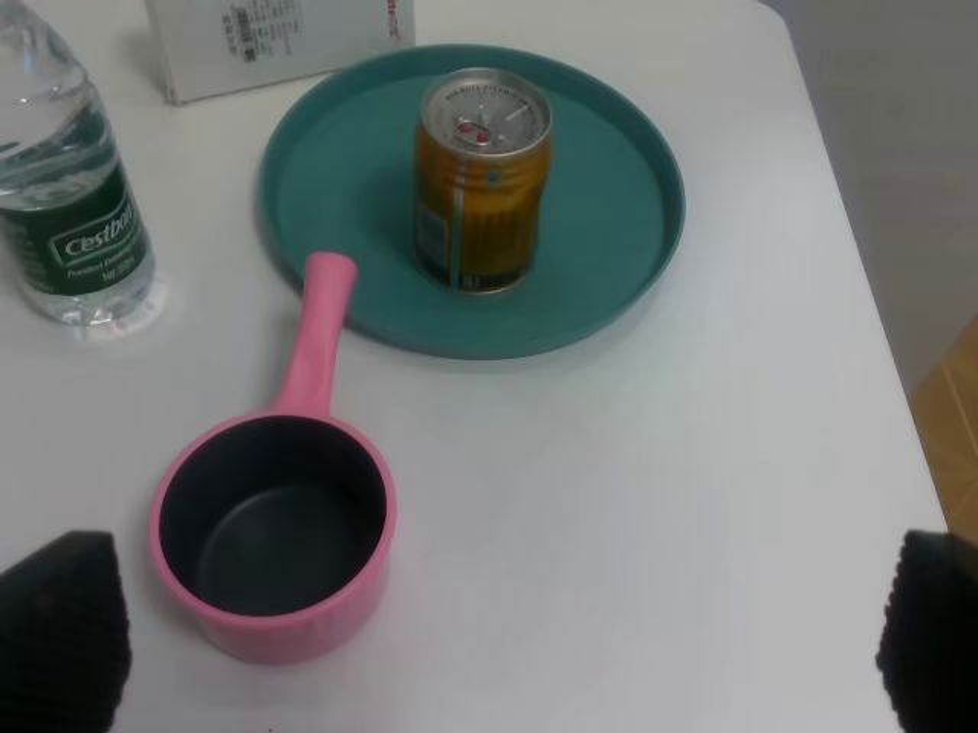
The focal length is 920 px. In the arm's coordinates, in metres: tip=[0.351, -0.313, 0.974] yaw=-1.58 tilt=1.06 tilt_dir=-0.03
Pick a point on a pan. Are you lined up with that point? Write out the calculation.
Pan: pixel (277, 535)
Spot straight below the gripper: below the image
Offset right in the image ≈ -0.081 m
Offset up in the image ≈ 0.135 m
Image right, in the arm's axes = (cos(yaw), sin(yaw)) = (cos(-1.58), sin(-1.58)) = (-0.009, -1.000)
Image up, in the arm's axes = (-sin(yaw), cos(yaw)) = (1.000, -0.009)
Move = offset right × image right + offset up × image up = -0.081 × (-0.009, -1.000) + 0.135 × (1.000, -0.009) = (0.136, 0.080) m
Target = tip + move = (0.351, -0.313) + (0.136, 0.080) = (0.487, -0.233) m
Distance to move = √(0.136² + 0.080²) = 0.158 m
Lined up (within 0.02 m)? 0.158 ≥ 0.02, so no
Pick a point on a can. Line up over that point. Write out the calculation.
Can: pixel (482, 182)
Spot straight below the gripper: below the image
Offset right in the image ≈ 0.002 m
Offset up in the image ≈ 0.269 m
Image right, in the arm's axes = (cos(yaw), sin(yaw)) = (cos(-1.58), sin(-1.58)) = (-0.009, -1.000)
Image up, in the arm's axes = (-sin(yaw), cos(yaw)) = (1.000, -0.009)
Move = offset right × image right + offset up × image up = 0.002 × (-0.009, -1.000) + 0.269 × (1.000, -0.009) = (0.269, -0.004) m
Target = tip + move = (0.351, -0.313) + (0.269, -0.004) = (0.620, -0.317) m
Distance to move = √(0.269² + (-0.004)²) = 0.269 m
Lined up to begin with (within 0.02 m)? 0.269 ≥ 0.02, so no
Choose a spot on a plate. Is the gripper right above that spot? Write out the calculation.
Plate: pixel (329, 170)
Spot straight below the gripper: below the image
Offset right in the image ≈ -0.080 m
Offset up in the image ≈ 0.358 m
Image right, in the arm's axes = (cos(yaw), sin(yaw)) = (cos(-1.58), sin(-1.58)) = (-0.009, -1.000)
Image up, in the arm's axes = (-sin(yaw), cos(yaw)) = (1.000, -0.009)
Move = offset right × image right + offset up × image up = -0.080 × (-0.009, -1.000) + 0.358 × (1.000, -0.009) = (0.359, 0.077) m
Target = tip + move = (0.351, -0.313) + (0.359, 0.077) = (0.710, -0.236) m
Distance to move = √(0.359² + 0.077²) = 0.367 m
Lined up (within 0.02 m)? 0.367 ≥ 0.02, so no
